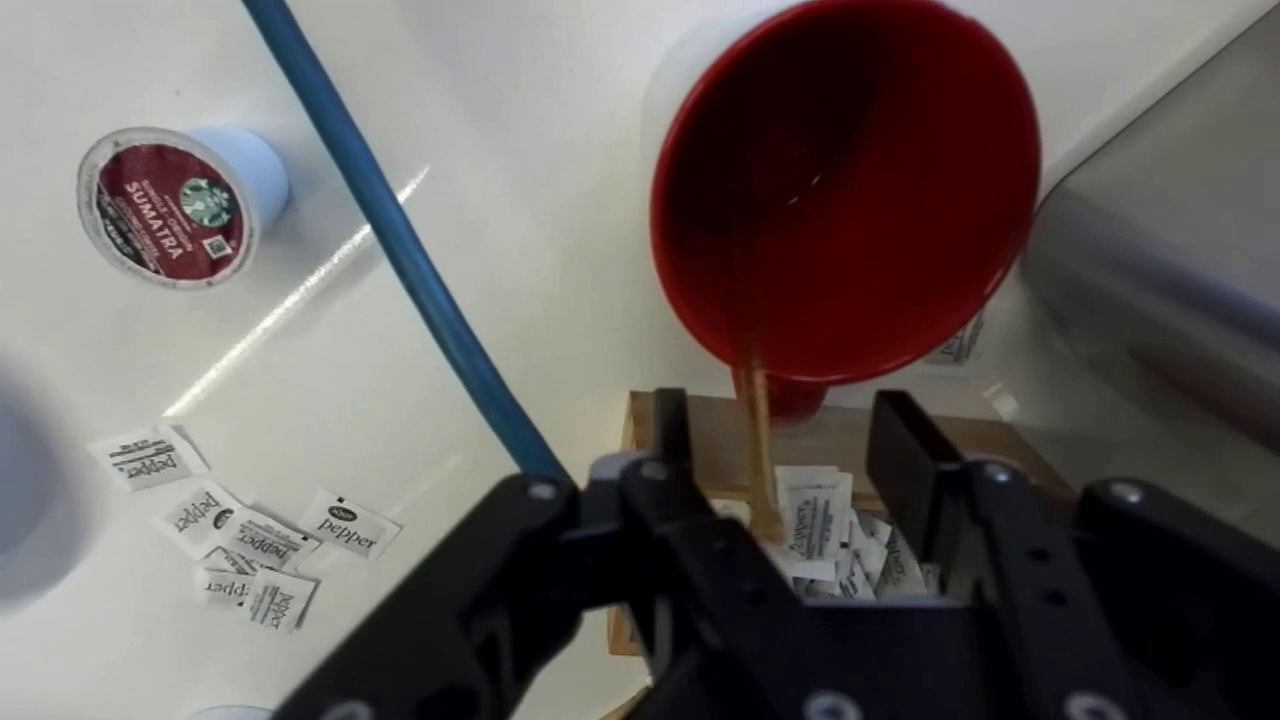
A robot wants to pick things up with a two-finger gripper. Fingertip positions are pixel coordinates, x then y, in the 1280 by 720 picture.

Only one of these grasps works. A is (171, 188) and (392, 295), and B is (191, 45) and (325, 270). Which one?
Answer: B

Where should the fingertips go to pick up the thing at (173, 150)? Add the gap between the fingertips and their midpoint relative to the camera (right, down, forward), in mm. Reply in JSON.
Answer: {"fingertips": [[126, 86], [285, 275]], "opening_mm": 71, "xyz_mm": [-143, -58, 241]}

